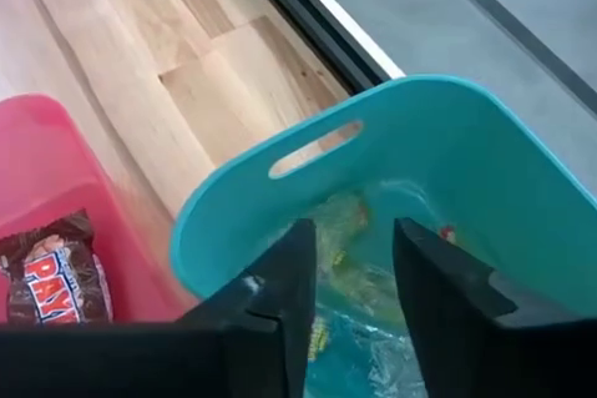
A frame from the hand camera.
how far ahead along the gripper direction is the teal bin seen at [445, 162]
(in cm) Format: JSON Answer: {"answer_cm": 10.2}
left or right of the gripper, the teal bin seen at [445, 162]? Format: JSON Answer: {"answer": "right"}
